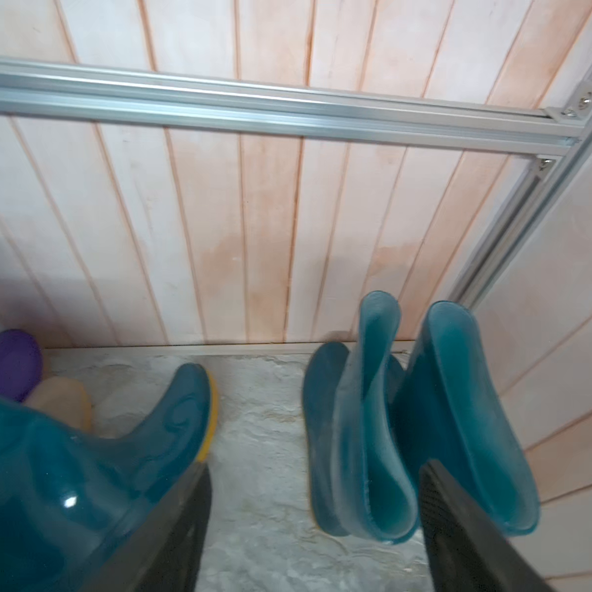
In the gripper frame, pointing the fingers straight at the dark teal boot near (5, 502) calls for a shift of 25 centimeters to the left and 17 centimeters down.
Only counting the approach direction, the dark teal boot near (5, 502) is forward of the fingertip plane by 10 centimeters.
